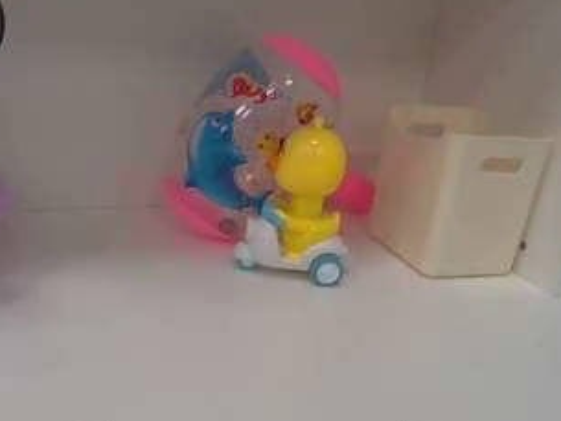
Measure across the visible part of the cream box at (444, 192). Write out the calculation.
Physical size ~ 13.4 cm
Edge pixels: (379, 171), (529, 220)
Size in the image = sqrt((529 - 379)**2 + (220 - 171)**2) = 158 px
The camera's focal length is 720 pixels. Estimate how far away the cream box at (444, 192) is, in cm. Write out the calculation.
Depth = focal length * physical size / size in the image = 720 * 13.4 / 158 = 61.1 cm
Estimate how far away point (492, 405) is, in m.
0.43
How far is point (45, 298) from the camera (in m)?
0.50
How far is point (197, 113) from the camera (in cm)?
58.9
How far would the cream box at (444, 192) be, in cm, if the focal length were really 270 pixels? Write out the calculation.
Depth = focal length * physical size / size in the image = 270 * 13.4 / 158 = 22.9 cm
